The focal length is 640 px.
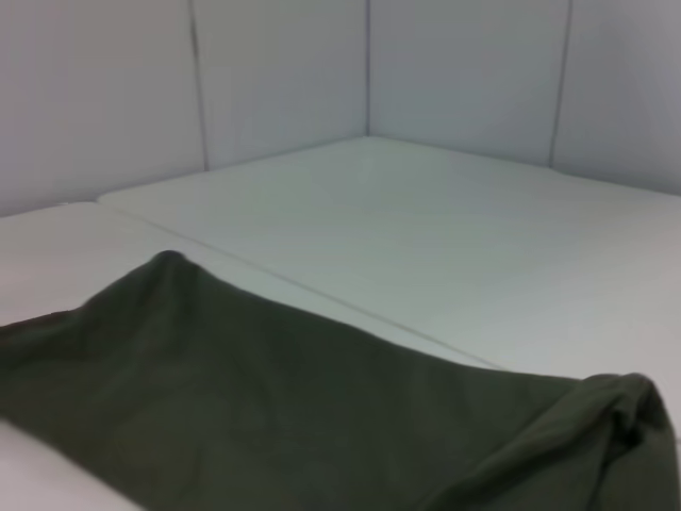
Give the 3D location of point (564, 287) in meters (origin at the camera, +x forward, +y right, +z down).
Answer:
(0.636, 0.213, 0.030)

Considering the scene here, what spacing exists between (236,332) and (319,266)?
16.5 cm

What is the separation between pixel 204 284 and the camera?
60.8 cm

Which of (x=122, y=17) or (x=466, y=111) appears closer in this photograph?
(x=122, y=17)

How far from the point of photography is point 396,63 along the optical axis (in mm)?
1194

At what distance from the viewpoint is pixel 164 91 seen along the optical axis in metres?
0.949

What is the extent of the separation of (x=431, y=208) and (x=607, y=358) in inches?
15.86

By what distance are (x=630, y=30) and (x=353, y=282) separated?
0.584 metres

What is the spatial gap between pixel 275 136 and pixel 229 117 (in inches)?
4.09

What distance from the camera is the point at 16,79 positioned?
0.802m

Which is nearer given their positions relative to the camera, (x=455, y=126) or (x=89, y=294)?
(x=89, y=294)

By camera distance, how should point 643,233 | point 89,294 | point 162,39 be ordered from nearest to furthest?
point 89,294 → point 643,233 → point 162,39

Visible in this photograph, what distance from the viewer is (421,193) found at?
0.940 m

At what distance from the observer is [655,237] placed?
76.6 cm

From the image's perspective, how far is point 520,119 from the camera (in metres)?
1.066

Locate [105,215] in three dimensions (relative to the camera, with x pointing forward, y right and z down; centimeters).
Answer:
(84.7, -31.5, -5.5)

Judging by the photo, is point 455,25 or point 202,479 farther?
point 455,25

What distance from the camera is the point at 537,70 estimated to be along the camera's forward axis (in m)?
1.021

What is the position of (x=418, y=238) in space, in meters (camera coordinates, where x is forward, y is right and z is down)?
(0.766, 0.085, -0.022)

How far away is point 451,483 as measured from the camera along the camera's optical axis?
375 millimetres

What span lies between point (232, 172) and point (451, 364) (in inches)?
25.17

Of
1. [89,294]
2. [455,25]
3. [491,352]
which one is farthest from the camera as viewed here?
[455,25]

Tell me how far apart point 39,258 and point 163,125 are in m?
0.328
